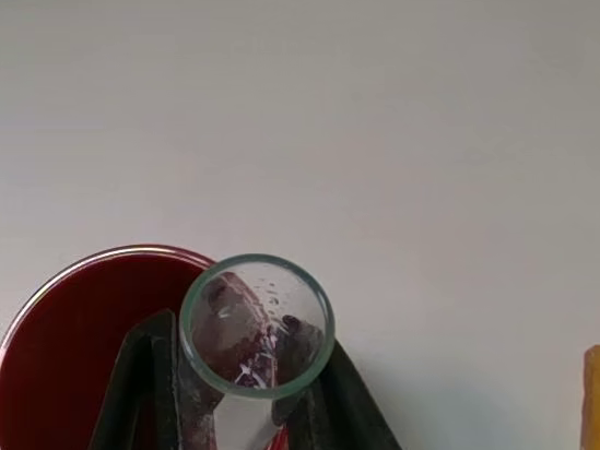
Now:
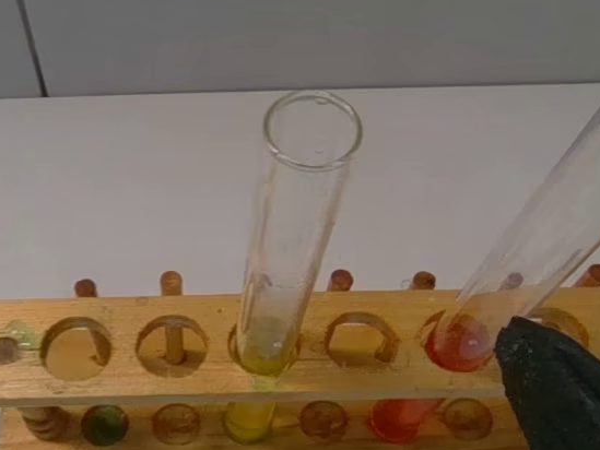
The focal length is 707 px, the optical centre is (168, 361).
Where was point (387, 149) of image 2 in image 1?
out of view
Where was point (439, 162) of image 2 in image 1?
out of view
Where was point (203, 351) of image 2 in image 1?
out of view
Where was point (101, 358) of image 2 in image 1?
out of view
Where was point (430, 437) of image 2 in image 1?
out of view
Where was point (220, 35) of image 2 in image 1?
out of view
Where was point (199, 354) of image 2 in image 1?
out of view
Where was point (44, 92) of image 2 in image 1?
out of view
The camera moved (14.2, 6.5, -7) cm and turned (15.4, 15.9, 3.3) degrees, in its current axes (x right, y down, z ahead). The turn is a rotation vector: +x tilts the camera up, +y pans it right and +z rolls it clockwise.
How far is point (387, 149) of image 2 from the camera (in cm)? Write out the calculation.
In image 1: out of view, so can't triangulate
Estimated depth: about 38.1 cm
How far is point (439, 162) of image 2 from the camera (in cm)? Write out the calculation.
In image 1: out of view, so can't triangulate
Estimated depth: about 37.6 cm
